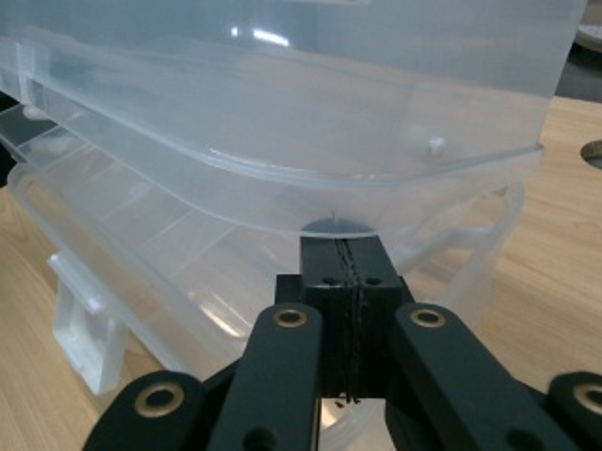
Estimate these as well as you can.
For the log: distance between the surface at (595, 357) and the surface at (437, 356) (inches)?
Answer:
9.2 in
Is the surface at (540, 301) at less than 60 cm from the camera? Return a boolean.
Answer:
true
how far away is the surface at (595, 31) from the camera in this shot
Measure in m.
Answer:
1.525 m
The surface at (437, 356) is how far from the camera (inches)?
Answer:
2.5 in
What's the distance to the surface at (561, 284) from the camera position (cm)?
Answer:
27.3 cm
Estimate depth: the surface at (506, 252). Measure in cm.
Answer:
30.0 cm
